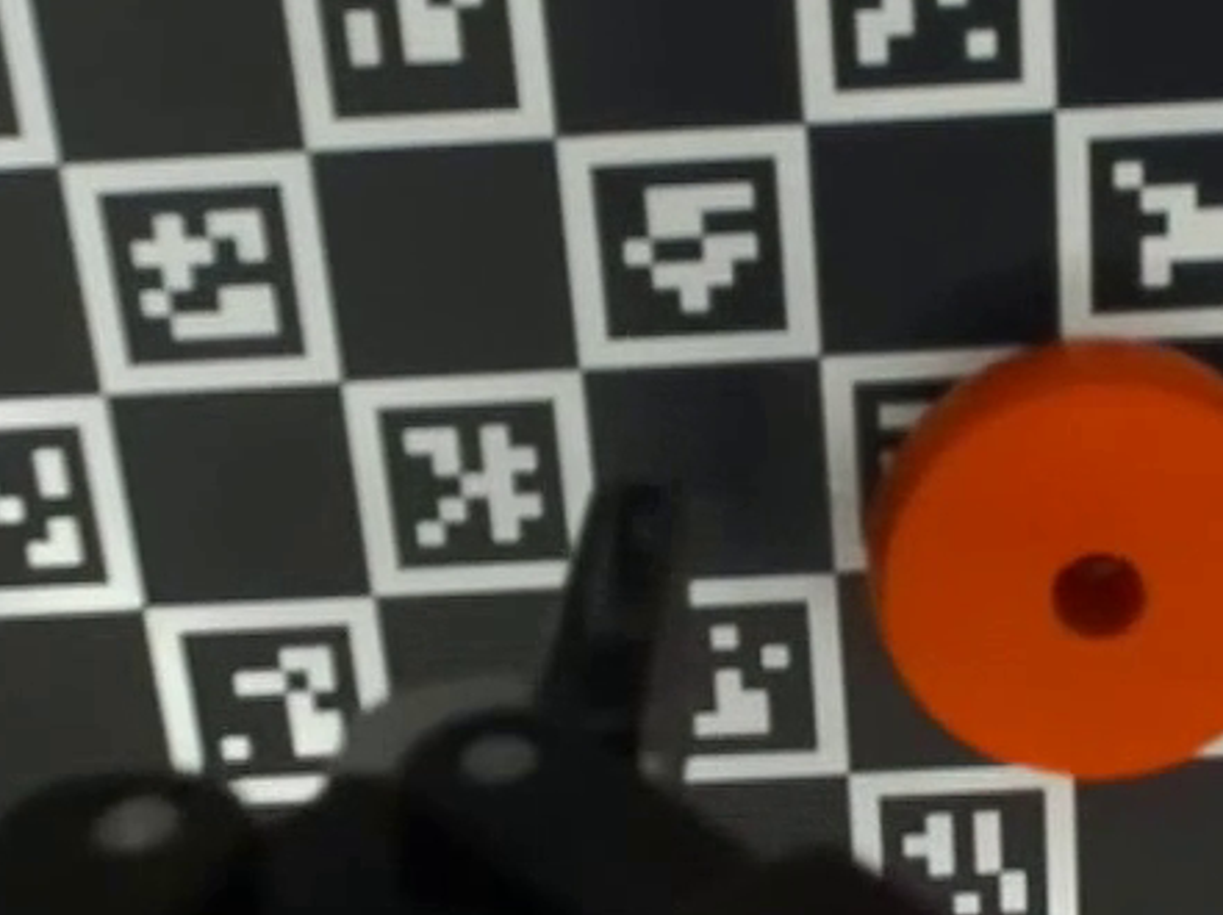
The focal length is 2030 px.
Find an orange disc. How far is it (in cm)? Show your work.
Position in the image: (1088, 508)
Edge pixels: (1096, 342), (1096, 774)
Apparent size = 774 - 342 = 432 px
Physical size ≈ 3.7 cm
Distance from the camera = focal length × physical size / apparent size = 2030 × 3.7 / 432 = 17.4 cm
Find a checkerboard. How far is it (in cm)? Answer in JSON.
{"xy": [79, 45], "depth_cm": 16.1}
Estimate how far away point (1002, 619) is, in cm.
16.6
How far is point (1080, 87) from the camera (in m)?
0.162
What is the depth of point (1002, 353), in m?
0.169
